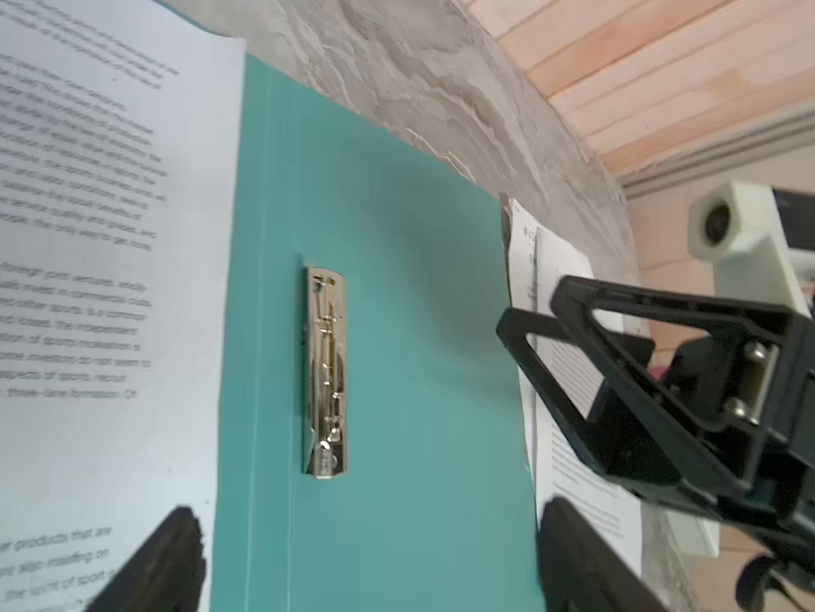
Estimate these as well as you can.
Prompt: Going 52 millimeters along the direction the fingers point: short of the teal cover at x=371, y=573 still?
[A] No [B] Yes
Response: [B]

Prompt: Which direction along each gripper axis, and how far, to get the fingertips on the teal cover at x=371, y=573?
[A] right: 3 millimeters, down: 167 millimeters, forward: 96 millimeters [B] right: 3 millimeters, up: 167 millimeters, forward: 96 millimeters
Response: [A]

